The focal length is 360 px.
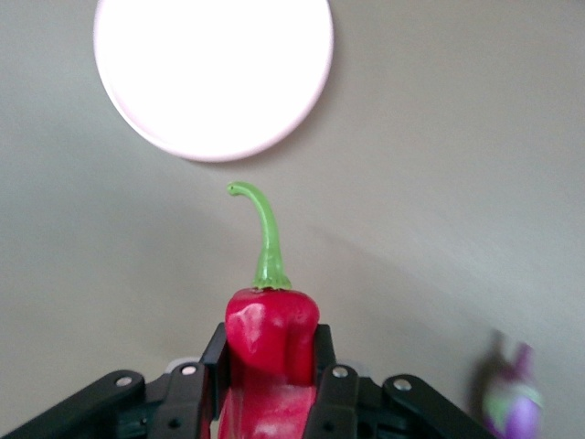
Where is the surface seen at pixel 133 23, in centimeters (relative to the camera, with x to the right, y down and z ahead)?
(-14.3, -17.7, 31.1)

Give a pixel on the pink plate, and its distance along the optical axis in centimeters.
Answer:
(213, 73), 31.1 centimeters

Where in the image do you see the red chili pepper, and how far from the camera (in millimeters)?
[271, 340], 131 millimeters

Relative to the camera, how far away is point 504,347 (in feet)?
1.016

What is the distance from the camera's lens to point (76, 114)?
327mm

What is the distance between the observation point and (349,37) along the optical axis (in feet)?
1.017

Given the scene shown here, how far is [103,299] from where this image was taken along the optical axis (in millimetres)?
330

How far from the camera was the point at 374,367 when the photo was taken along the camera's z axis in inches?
12.45

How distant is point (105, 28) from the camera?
0.301 m

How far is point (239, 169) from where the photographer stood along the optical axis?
1.045 feet

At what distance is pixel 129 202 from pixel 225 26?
7.06 inches

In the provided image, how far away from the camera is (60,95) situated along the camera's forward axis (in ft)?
1.073

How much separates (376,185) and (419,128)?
0.062 metres

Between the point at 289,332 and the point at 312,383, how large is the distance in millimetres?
22

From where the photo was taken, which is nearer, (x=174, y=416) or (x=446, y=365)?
(x=174, y=416)

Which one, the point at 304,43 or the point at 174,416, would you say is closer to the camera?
the point at 174,416

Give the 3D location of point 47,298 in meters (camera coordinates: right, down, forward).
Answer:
(-0.236, 0.071, 0.333)

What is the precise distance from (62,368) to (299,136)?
1.023ft

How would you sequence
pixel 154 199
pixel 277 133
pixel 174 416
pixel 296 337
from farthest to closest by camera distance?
pixel 154 199 > pixel 277 133 > pixel 296 337 > pixel 174 416
